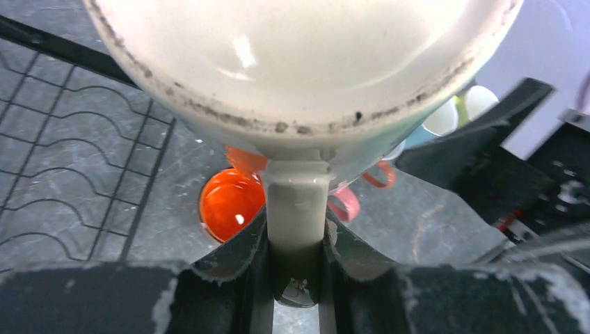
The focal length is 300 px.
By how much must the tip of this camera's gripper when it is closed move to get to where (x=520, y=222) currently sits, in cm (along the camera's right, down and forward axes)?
(15.6, 1.9, 5.9)

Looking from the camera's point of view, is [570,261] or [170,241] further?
[170,241]

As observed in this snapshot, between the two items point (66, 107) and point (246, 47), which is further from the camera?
point (66, 107)

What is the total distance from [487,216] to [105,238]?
15.10 inches

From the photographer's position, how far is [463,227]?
1.816ft

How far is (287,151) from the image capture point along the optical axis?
6.5cm

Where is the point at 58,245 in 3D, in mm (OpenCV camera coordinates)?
(-253, 82, 312)

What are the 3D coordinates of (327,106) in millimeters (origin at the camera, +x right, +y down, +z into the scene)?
(6, -13, 61)

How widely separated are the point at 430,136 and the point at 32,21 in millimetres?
529

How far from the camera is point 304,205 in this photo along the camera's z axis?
0.086 meters

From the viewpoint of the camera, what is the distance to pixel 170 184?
38.2 cm

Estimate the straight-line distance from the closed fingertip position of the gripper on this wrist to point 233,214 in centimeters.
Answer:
20.6

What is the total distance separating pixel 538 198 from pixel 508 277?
221 millimetres

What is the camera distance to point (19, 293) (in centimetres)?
3.3

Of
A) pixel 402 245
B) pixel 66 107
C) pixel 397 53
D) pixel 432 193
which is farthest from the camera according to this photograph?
pixel 432 193

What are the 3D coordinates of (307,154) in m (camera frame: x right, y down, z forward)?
(0.002, -0.003, 0.067)

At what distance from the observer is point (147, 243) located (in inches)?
14.13

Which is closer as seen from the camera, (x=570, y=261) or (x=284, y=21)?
(x=284, y=21)

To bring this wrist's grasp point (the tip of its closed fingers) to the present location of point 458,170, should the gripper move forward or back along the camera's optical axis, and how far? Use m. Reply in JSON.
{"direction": "forward", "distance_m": 0.076}

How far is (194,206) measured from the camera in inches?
15.27

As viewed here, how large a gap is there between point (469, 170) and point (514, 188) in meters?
0.031

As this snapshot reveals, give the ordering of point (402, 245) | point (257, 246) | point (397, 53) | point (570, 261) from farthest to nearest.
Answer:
point (402, 245) → point (570, 261) → point (257, 246) → point (397, 53)

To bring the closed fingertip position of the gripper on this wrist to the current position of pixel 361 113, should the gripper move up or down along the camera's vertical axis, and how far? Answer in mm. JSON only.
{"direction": "up", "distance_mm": 29}

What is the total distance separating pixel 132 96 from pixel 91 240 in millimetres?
175

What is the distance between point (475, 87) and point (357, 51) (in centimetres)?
50.2

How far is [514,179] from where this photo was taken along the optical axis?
0.211 m

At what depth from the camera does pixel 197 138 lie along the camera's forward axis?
1.335ft
